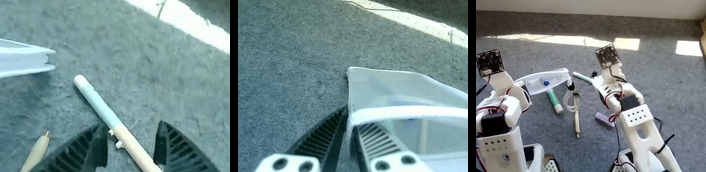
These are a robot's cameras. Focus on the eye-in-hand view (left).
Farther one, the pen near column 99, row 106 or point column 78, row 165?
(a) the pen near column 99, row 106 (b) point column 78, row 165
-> (a)
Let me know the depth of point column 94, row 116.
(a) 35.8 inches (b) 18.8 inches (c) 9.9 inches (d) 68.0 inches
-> (c)
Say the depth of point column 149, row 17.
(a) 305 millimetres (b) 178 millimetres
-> (a)
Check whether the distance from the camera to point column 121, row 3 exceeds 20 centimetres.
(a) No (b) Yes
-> (b)
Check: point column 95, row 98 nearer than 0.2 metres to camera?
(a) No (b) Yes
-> (a)
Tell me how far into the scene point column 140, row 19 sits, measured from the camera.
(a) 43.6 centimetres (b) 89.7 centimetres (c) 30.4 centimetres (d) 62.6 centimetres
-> (c)
